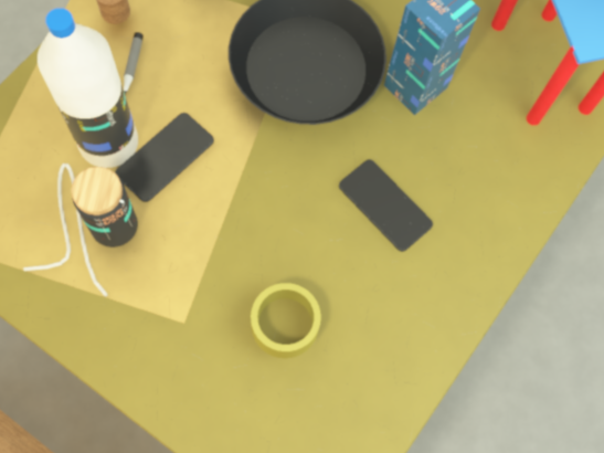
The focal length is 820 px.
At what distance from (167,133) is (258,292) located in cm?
27.9

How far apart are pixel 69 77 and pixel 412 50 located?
465mm

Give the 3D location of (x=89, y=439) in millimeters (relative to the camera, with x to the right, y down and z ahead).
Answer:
(-429, 430, 1672)

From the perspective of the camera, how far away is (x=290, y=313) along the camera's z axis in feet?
3.779

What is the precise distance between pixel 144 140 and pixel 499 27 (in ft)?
1.940

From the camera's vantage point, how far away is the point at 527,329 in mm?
1788

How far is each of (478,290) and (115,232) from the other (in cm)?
51.6

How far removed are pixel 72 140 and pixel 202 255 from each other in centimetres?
26.6

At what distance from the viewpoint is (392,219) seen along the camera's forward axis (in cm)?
119.8

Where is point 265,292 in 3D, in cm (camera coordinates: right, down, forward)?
(-4.9, 8.9, 111.1)

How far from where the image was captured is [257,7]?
4.184 feet

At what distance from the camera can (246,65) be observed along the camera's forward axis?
1279 mm

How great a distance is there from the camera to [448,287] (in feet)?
3.852

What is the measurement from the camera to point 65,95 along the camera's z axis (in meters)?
1.016

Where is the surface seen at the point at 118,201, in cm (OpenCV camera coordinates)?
(-23.5, -3.2, 105.9)

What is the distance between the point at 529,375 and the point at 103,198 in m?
1.082

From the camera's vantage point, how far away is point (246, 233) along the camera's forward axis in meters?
1.189

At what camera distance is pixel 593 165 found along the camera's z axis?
49.26 inches
